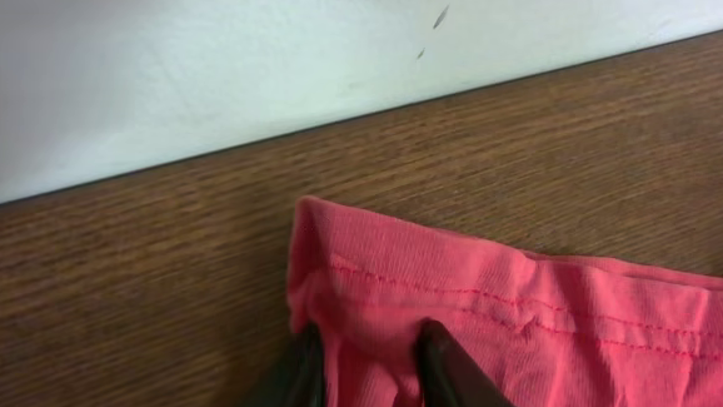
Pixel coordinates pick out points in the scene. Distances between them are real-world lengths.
range point (6, 35) to point (338, 218) - 73 millimeters
camera-to-point (593, 333) distance - 105 millimeters
viewer distance to point (415, 342) - 98 millimeters
range to point (183, 296) - 104 millimeters
camera depth of point (6, 35) - 69 millimeters
direct distance point (183, 296)–point (75, 164) - 43 millimeters
